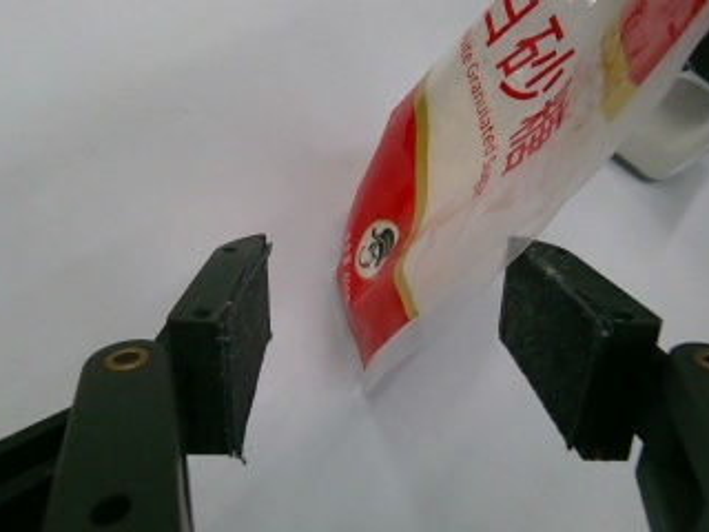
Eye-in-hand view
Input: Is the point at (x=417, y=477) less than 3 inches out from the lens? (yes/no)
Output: No
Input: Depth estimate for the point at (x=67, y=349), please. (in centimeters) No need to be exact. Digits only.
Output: 16
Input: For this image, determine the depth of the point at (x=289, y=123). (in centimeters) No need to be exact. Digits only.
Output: 24
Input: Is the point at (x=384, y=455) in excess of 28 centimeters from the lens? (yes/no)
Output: No
